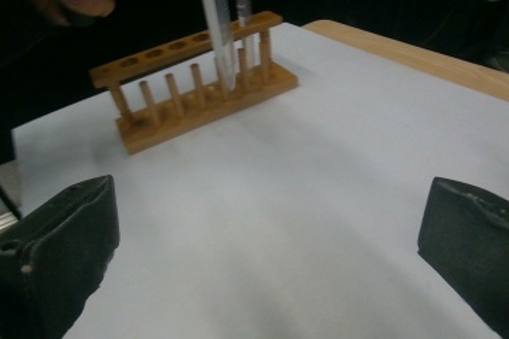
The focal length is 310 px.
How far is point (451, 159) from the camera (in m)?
0.290
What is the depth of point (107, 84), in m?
0.339
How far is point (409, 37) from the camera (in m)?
1.359
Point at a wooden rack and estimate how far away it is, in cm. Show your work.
Pixel: (152, 124)
Opposite edges: (183, 38), (212, 121)
Size in the image = sqrt((212 - 183)**2 + (121 - 38)**2) = 88 px
Physical size ~ 10.4 cm
Depth = focal length * physical size / size in the image = 310 * 10.4 / 88 = 36.6 cm
